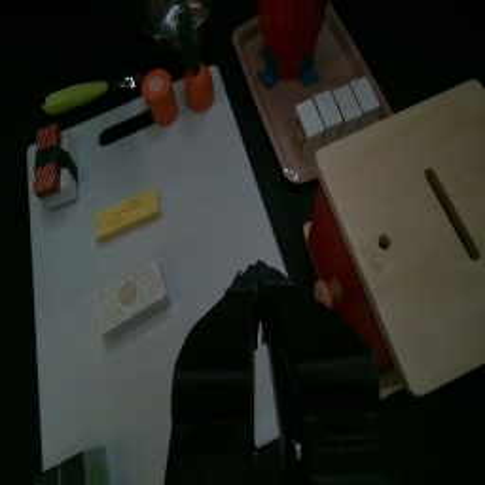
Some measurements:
The rice or the yellow-green stick: which one is nearer the camera? -> The rice.
How far off is the egg from whoever took this picture? Give it in cm. -> 33.5 centimetres.
From where this photo was taken, how far away is the white board? Give it in cm. -> 28.7 centimetres.
Figure out the length of the egg. Give it in cm. -> 7.4 centimetres.
need distance the egg at pixel (129,215) to the rice at pixel (135,298)
Give it in cm. -> 8.0 centimetres.
